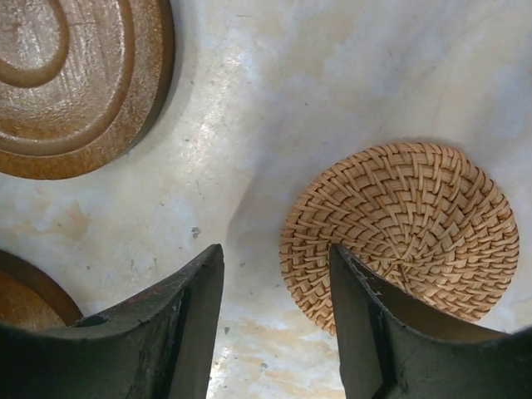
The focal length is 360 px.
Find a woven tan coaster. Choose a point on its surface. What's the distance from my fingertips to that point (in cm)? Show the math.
Where the fingertips would meet: pixel (275, 251), depth ≈ 14.9 cm
Woven tan coaster: pixel (401, 228), depth ≈ 14.4 cm
Ahead = object depth - fingertip depth = 14.4 - 14.9 = -0.5 cm
Right of the fingertips ≈ 5.1 cm
Down from the fingertips ≈ -1.0 cm
Straight-line distance = √(ahead² + right² + down²) = √((-0.5)² + 5.1² + (-1.0)²) = 5.2 cm
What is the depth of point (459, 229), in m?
0.143
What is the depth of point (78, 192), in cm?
15.6
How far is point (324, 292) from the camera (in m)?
0.161
